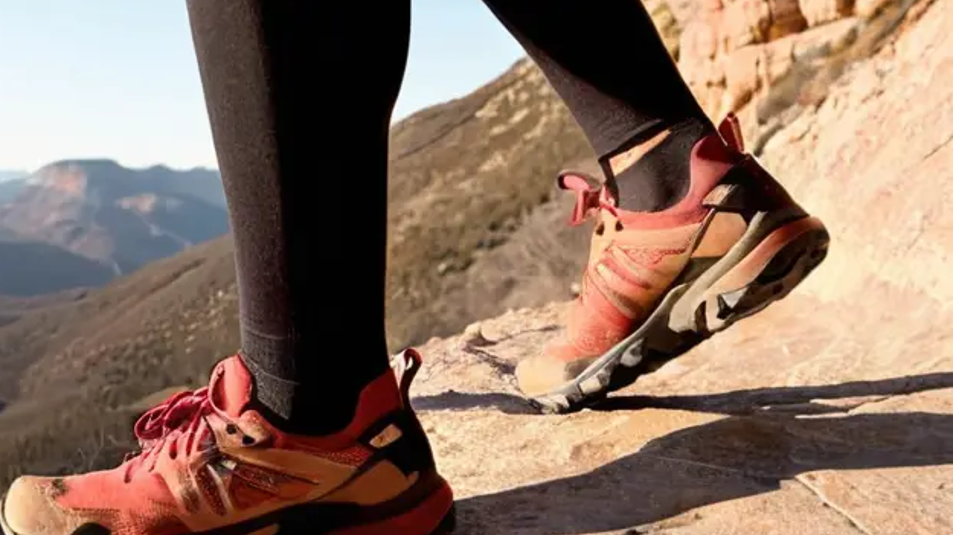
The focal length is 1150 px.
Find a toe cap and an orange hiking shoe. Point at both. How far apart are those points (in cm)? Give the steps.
Toe cap: pixel (40, 511), depth ≈ 73.6 cm
Orange hiking shoe: pixel (240, 490), depth ≈ 71.3 cm
Difference in the image plane ≈ 13.1 cm
Depth difference = 73.6 - 71.3 = 2.3 cm
Straight-line distance = √(difference in the image plane² + depth difference²) = √(13.1² + 2.3²) = 13.3 cm
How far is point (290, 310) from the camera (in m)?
0.675
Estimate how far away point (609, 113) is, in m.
0.846
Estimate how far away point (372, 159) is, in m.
0.666
